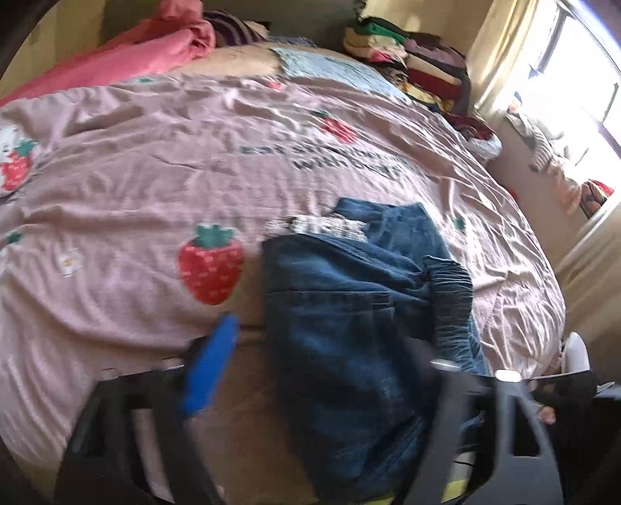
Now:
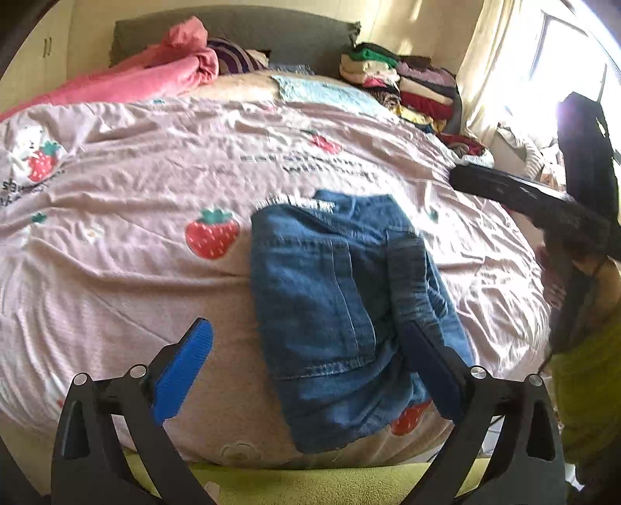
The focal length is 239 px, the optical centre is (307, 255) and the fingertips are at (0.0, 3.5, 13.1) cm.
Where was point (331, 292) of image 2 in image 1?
[368, 363]
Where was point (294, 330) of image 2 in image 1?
[321, 409]
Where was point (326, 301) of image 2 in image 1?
[362, 376]
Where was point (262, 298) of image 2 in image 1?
[283, 374]
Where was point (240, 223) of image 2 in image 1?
[244, 243]
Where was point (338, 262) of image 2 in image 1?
[377, 319]
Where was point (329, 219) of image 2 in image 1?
[360, 251]
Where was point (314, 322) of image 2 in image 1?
[345, 400]
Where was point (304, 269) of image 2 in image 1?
[333, 333]
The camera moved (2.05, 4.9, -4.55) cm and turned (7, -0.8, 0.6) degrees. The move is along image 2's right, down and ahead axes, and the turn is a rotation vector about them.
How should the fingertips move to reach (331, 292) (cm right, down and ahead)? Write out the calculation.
Same point in image 1: (368, 363)
Lens distortion: too large to triangulate
Depth ≈ 15.9 cm
Right of the camera = (x − centre x) × depth / focal length = (331 − 307) × 15.9 / 239 = 1.6 cm
Down from the camera = (y − centre y) × depth / focal length = (292 − 255) × 15.9 / 239 = 2.5 cm
From the fingertips = (right, down, depth) − fingertips = (1.6, 2.5, 15.9) − (0.0, 3.5, 13.1) = (1.6, -1.0, 2.8) cm
If I closed now, would that point be between the fingertips? no
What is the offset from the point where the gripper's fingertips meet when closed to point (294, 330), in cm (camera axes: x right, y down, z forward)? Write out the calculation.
Same point in image 1: (321, 409)
Lens distortion: too large to triangulate
Depth ≈ 14.1 cm
Right of the camera ≈ -0.8 cm
Down from the camera ≈ 4.6 cm
From the fingertips = (right, down, depth) − fingertips = (-0.8, 4.6, 14.1) − (0.0, 3.5, 13.1) = (-0.8, 1.1, 1.0) cm
If I closed now, would that point be between the fingertips? maybe
